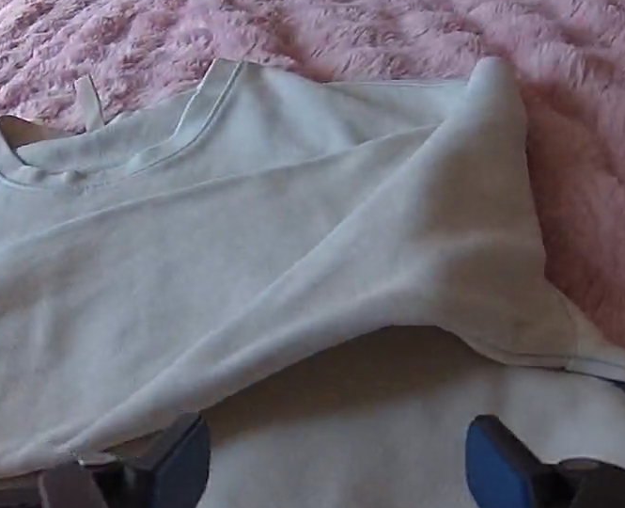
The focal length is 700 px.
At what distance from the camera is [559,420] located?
0.624 feet

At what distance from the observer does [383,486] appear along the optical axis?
18.6 centimetres

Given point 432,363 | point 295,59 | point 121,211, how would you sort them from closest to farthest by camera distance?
point 432,363 → point 121,211 → point 295,59

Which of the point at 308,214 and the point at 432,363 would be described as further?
the point at 308,214

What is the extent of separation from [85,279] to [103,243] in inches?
1.06

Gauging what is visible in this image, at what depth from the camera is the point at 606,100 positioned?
0.36m

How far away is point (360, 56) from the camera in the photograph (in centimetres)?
45.9

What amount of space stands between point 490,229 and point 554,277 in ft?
0.11

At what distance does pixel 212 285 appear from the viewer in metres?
0.28

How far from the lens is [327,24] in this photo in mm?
542

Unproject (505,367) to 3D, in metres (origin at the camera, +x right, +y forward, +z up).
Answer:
(0.060, 0.212, -0.035)

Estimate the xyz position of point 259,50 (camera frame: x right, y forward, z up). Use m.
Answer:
(-0.039, 0.502, 0.150)

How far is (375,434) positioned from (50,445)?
0.11 m

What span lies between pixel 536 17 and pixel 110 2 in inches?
22.09

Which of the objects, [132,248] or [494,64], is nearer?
[132,248]

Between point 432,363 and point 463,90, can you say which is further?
point 463,90

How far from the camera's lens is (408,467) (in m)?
0.19

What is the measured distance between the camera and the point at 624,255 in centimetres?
26.3

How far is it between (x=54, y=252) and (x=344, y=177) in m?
0.14

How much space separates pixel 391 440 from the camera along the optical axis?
0.651ft

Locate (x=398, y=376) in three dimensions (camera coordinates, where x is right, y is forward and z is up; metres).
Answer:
(0.027, 0.220, -0.039)

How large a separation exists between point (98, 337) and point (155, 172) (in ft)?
0.41

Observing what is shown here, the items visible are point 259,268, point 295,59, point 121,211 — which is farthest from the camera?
point 295,59
